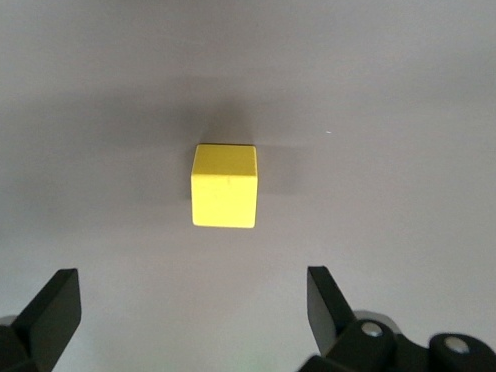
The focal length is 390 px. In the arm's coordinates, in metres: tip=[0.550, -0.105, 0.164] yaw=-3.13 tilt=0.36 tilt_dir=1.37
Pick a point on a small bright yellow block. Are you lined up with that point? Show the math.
Small bright yellow block: pixel (224, 169)
Where the gripper would land: (219, 114)
Error right in the picture ~ 0.006 m
Error up in the picture ~ -0.030 m
Picture right, in the arm's axes = (cos(yaw), sin(yaw)) = (cos(-3.13), sin(-3.13)) = (-1.000, -0.012)
Picture up, in the arm's axes = (-sin(yaw), cos(yaw)) = (0.012, -1.000)
Move = error right * picture right + error up * picture up = 0.006 * (-1.000, -0.012) + (-0.030) * (0.012, -1.000) = (-0.006, 0.030) m
Target = tip + move = (0.550, -0.105) + (-0.006, 0.030) = (0.544, -0.075) m
Distance to move = sqrt((-0.006)**2 + 0.030**2) = 0.031 m
Lined up (within 0.02 m)? 0.031 >= 0.02, so no
